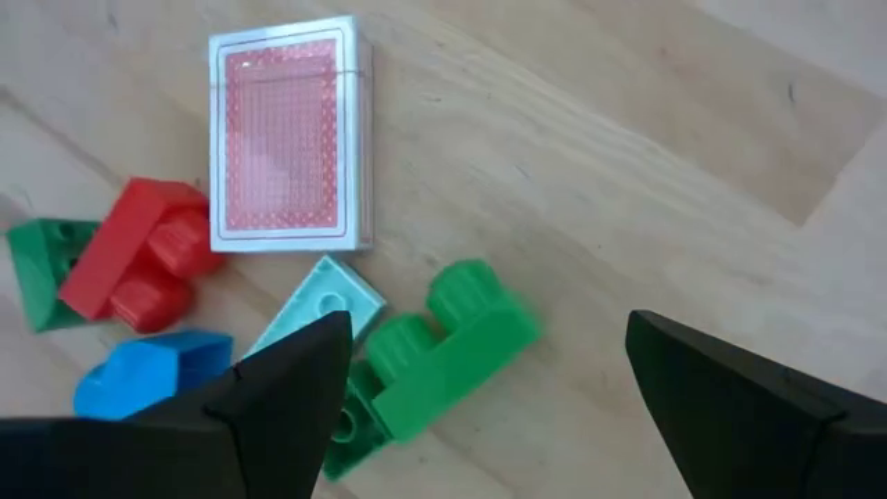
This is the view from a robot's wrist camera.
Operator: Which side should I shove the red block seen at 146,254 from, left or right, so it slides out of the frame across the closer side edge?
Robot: Right.
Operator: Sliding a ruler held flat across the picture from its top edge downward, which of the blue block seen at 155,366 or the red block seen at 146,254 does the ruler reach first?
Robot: The red block.
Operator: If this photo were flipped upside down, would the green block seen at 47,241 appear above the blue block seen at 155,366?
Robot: No.
